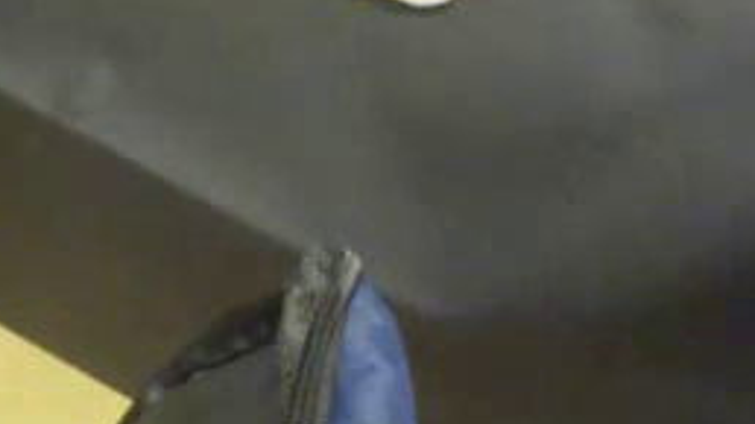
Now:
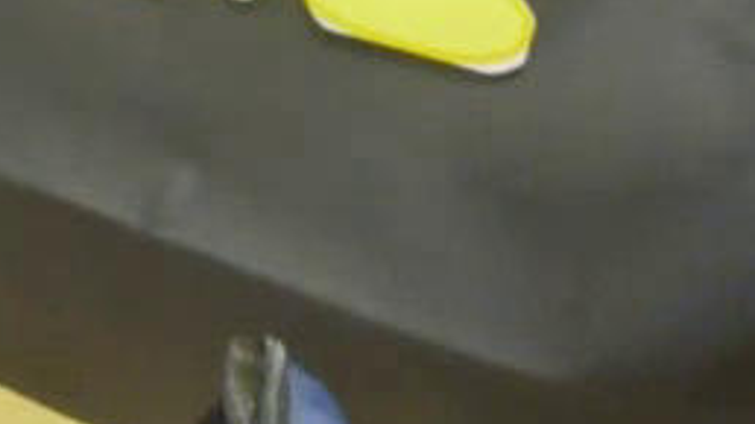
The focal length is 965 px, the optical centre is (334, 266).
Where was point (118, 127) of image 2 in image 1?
[44, 23]
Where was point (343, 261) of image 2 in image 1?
[242, 177]
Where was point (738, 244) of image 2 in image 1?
[635, 204]
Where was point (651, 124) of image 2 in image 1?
[565, 75]
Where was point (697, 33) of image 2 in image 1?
out of view
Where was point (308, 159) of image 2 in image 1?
[223, 72]
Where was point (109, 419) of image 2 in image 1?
out of view
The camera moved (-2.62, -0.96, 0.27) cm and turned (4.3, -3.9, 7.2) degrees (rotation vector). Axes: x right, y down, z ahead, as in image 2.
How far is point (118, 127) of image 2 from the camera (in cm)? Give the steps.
Match in image 1: (44, 23)
Lens distortion: too large to triangulate
Depth ≈ 63.1 cm
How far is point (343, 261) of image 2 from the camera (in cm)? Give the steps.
Match in image 1: (242, 177)
Lens distortion: too large to triangulate
Depth ≈ 58.3 cm
